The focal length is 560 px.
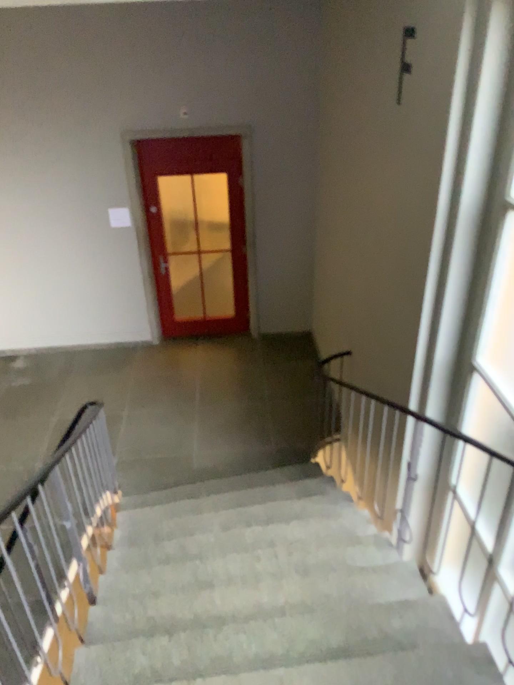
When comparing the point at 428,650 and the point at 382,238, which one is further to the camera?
the point at 382,238

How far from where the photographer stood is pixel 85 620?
258 cm

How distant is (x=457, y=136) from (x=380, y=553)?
2132 mm

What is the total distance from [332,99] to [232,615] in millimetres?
4192

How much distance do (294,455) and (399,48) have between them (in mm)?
3200

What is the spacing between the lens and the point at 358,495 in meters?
3.95

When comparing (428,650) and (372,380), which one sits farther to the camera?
(372,380)

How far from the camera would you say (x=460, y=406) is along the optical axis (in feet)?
10.3

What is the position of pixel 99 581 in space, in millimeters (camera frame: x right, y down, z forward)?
(-830, 1301, 2963)

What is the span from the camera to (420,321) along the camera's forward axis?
307 centimetres

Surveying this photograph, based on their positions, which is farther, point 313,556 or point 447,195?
point 313,556

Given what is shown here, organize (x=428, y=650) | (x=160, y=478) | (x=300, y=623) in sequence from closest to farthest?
(x=428, y=650)
(x=300, y=623)
(x=160, y=478)

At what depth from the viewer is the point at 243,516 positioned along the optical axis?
365 centimetres

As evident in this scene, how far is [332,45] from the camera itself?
16.0 feet

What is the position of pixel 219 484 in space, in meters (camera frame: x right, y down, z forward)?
(-0.28, 1.16, 4.36)

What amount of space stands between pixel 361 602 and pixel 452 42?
2.52 metres

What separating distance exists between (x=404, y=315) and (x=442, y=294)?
1.59 ft

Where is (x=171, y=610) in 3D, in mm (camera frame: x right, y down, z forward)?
(-392, 1277, 2598)

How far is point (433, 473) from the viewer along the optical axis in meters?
3.33

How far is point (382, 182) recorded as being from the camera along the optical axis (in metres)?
3.64

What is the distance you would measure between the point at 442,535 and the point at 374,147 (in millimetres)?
2513

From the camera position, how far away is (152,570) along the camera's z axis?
119 inches

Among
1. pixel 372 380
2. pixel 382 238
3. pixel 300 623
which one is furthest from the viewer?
pixel 372 380
